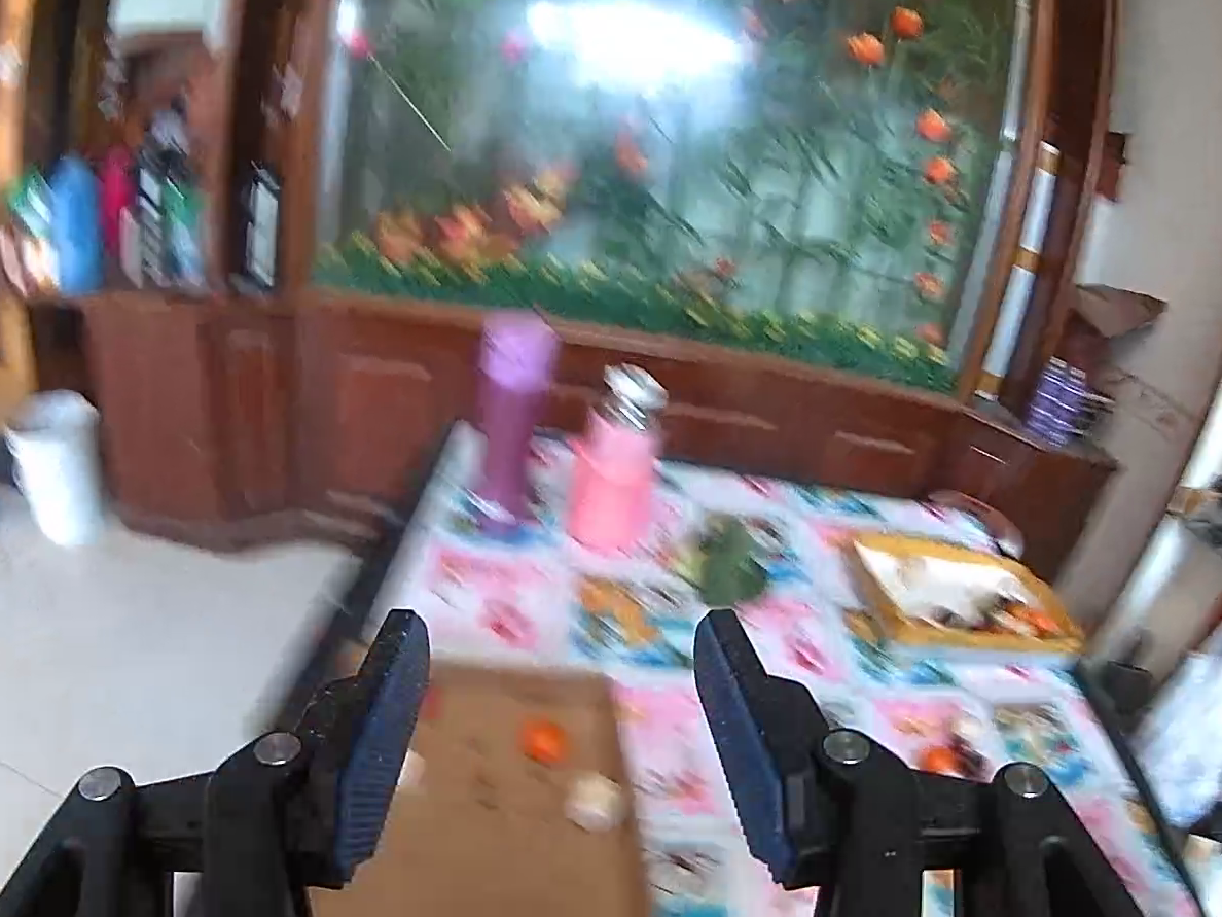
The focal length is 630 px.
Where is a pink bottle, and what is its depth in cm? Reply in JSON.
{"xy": [614, 477], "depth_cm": 63.6}
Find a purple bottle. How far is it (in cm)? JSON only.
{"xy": [516, 342], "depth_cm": 58.9}
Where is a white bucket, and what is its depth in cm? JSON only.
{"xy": [54, 430], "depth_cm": 140.2}
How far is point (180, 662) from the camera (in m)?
1.264
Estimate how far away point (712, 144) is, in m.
1.333
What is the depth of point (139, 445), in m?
1.473
